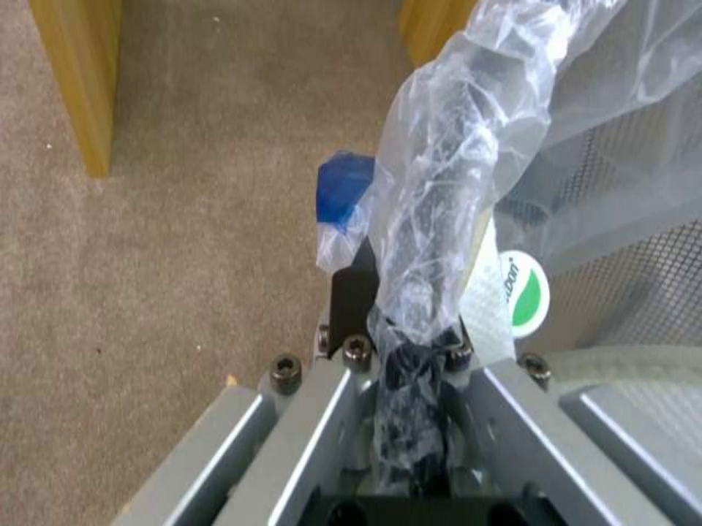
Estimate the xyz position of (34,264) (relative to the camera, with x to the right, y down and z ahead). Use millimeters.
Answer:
(-432, 2, 476)

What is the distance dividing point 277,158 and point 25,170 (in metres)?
0.38

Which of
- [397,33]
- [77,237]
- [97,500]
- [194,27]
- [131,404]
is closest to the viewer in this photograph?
[97,500]

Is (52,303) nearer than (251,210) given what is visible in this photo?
Yes

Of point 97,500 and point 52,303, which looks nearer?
point 97,500

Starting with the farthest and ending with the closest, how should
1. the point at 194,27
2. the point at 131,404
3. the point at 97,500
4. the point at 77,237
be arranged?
the point at 194,27 → the point at 77,237 → the point at 131,404 → the point at 97,500

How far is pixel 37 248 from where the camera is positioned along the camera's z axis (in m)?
0.48

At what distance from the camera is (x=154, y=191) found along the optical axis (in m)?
0.57

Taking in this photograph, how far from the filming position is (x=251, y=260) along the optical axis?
1.895 ft

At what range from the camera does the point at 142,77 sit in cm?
66.0

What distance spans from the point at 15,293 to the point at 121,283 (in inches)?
4.62

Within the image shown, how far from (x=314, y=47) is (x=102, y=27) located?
0.44 metres

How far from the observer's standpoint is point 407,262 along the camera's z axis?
0.348 ft

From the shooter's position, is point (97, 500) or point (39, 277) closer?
point (97, 500)

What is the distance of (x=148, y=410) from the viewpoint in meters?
0.45

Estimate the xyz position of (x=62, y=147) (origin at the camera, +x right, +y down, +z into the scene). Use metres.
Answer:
(-0.460, -0.137, 0.555)

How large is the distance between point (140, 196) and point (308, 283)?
0.936ft

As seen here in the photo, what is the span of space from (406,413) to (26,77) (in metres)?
0.78

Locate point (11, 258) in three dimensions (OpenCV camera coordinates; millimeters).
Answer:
(-457, -4, 469)

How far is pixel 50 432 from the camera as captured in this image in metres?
0.41

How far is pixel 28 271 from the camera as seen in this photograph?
0.47 m

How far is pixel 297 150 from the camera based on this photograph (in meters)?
0.70

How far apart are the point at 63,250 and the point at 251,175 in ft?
0.95
